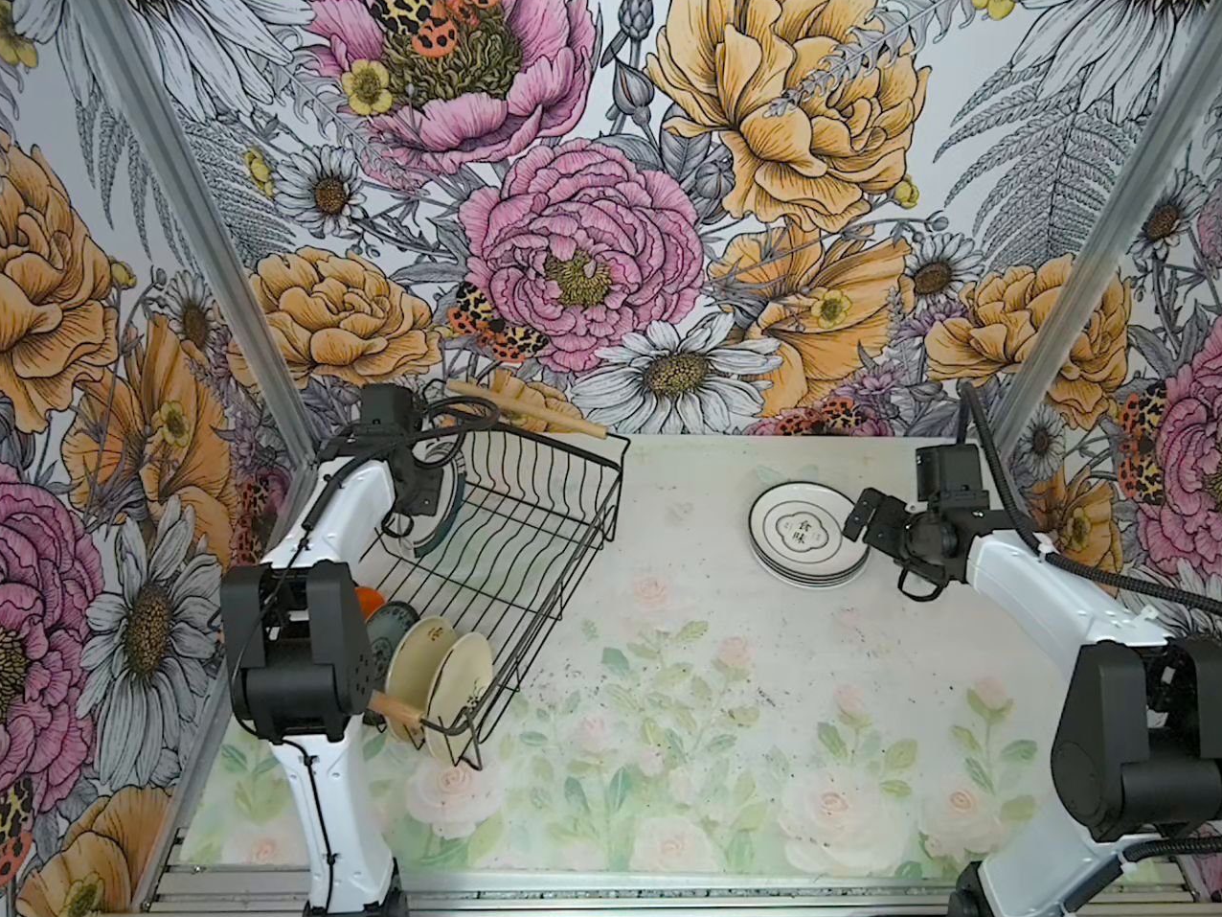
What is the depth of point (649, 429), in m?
1.269
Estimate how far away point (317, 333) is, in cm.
111.1
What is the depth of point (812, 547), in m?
1.077
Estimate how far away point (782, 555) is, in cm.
106.1
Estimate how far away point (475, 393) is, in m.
1.032
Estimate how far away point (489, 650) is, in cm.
91.7
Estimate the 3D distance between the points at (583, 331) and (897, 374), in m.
0.513
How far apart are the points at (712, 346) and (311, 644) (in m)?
0.777
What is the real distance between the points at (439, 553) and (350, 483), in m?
0.411
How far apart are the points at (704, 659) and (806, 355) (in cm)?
50.8
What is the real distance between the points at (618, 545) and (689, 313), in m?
0.363
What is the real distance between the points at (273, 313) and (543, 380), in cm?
41.0
